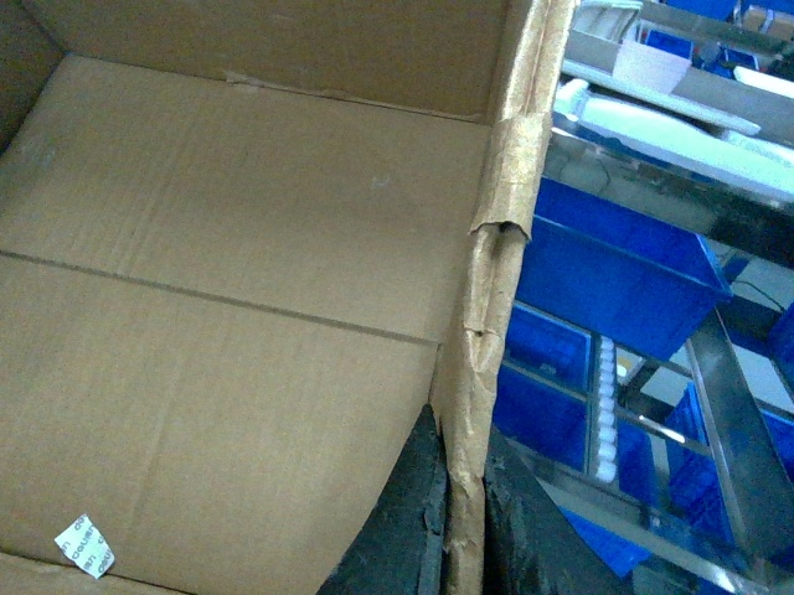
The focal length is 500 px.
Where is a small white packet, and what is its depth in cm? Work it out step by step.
Pixel: (78, 543)
Endpoints: (68, 527), (107, 569)
Size in pixels = √((107 - 68)² + (569 - 527)²) = 57 px
Real size ≈ 2.8 cm
Depth = focal length × real size / size in pixels = 500 × 2.8 / 57 = 24.6 cm
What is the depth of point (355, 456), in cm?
25.2
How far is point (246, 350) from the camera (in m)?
0.269
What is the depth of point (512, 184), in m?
0.091
